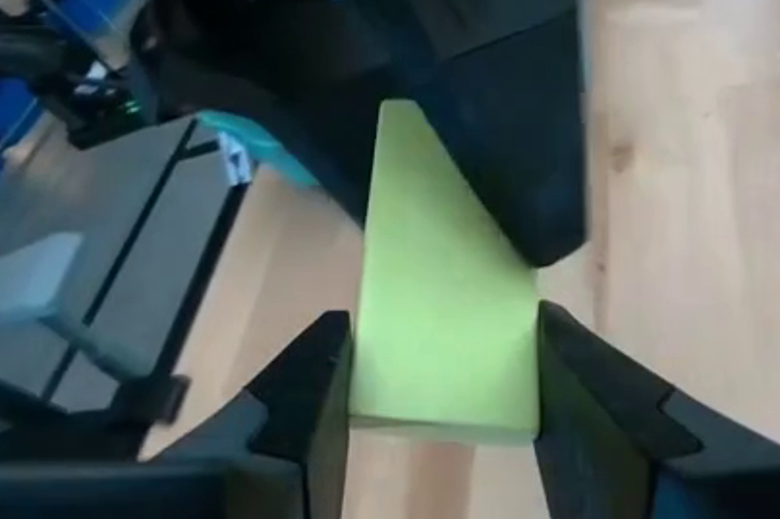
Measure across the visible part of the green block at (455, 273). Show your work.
Physical size ≈ 2.8 cm
Edge pixels: (364, 265), (533, 280)
Apparent size = sqrt((533 - 364)^2 + (280 - 265)^2) = 170 px
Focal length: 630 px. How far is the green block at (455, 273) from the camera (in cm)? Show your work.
Distance from the camera = focal length * physical size / apparent size = 630 * 2.8 / 170 = 10.4 cm
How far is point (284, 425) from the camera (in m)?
0.07
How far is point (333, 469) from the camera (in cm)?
8.0
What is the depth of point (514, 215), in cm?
9.5
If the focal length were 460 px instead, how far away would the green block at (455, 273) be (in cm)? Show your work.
Distance from the camera = focal length * physical size / apparent size = 460 * 2.8 / 170 = 7.6 cm
